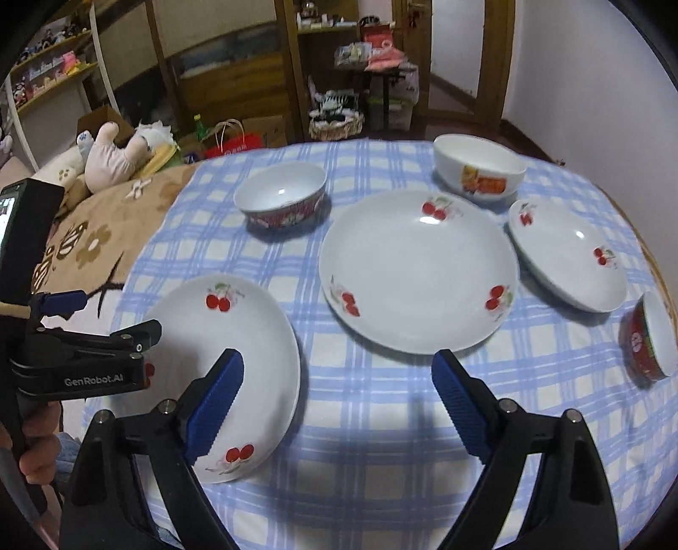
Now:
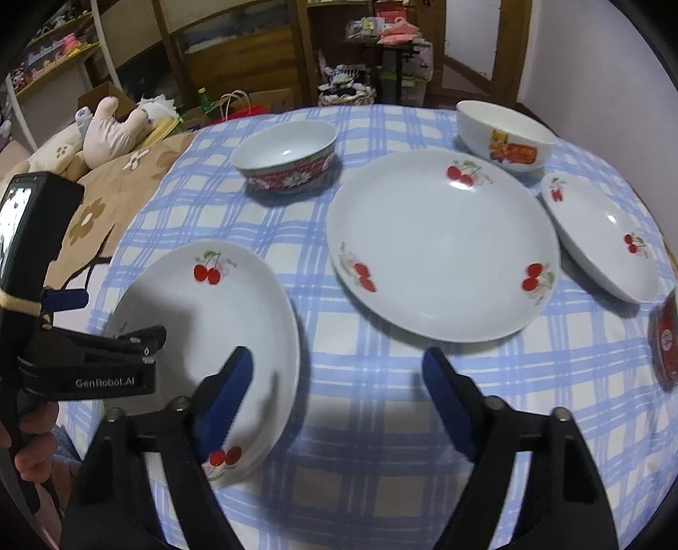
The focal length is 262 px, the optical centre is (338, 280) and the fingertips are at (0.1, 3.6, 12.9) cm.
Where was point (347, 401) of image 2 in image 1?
[338, 404]
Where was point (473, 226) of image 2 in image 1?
[444, 255]
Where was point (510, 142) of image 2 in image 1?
[480, 176]
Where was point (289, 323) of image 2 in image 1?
[291, 343]
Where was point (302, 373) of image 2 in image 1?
[302, 383]
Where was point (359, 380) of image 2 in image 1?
[348, 388]
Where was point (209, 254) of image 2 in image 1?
[220, 286]
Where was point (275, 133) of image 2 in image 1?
[272, 174]
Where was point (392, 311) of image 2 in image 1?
[373, 331]
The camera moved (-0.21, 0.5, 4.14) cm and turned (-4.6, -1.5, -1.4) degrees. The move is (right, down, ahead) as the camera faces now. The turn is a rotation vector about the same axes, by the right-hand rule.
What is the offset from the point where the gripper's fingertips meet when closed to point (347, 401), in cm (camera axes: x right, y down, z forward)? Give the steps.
In image 1: (338, 404)
Lens distortion: too large to triangulate
Depth by eye ≈ 14.7 cm
Right of the camera ≈ 0.6 cm
Down from the camera ≈ 7.3 cm
From the fingertips = (right, down, depth) − fingertips = (0.6, 7.3, 14.7) − (0.1, 3.6, 12.9) = (0.5, 3.7, 1.8) cm
Would the fingertips close on that exact spot? no
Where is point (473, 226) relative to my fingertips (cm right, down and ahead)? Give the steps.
In image 1: (444, 255)
Lens distortion: too large to triangulate
Depth by eye ≈ 20.2 cm
Right of the camera ≈ 11.8 cm
Down from the camera ≈ -4.8 cm
From the fingertips = (right, down, depth) − fingertips = (11.8, -4.8, 20.2) − (0.1, 3.6, 12.9) = (11.7, -8.4, 7.3) cm
Would the fingertips close on that exact spot? no
